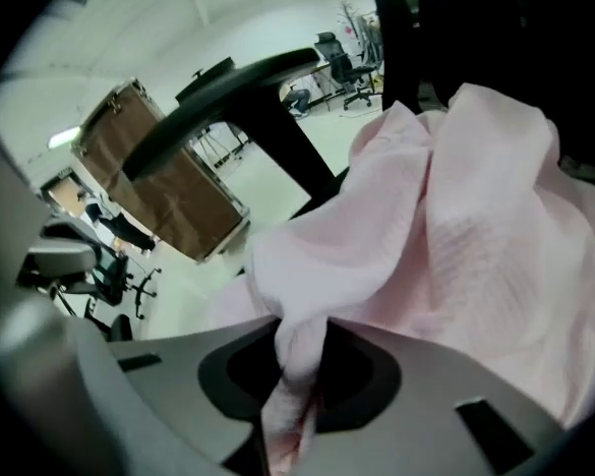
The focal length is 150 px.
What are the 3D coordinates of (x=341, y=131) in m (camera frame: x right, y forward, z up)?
(0.461, 1.400, 1.135)

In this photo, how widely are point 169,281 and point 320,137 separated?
2.311 meters

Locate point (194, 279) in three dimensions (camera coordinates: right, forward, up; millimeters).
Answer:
(-861, 1139, -348)

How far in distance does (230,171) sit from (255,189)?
1336mm

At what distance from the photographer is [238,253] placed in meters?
1.023

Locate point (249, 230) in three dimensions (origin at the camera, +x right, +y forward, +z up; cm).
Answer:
(-35.5, 111.3, 5.6)

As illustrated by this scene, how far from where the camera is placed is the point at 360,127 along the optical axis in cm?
129.4

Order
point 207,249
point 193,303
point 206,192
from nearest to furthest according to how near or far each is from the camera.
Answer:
1. point 206,192
2. point 207,249
3. point 193,303

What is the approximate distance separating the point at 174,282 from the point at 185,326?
67.3 centimetres

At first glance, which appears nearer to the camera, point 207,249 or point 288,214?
point 207,249

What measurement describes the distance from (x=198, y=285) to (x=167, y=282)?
791 mm

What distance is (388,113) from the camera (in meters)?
0.123

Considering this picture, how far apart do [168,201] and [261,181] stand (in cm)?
103.1

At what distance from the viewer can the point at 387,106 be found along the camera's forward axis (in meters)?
0.191

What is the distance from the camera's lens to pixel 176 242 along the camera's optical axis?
0.693 m

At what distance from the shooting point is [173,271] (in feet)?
4.755

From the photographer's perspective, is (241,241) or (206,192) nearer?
(206,192)

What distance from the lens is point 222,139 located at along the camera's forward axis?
2.774 m

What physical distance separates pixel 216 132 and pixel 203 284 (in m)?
3.137

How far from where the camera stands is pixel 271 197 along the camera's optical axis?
4.033ft

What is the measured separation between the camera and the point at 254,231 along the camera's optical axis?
1071 millimetres

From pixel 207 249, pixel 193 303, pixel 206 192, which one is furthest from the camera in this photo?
pixel 193 303
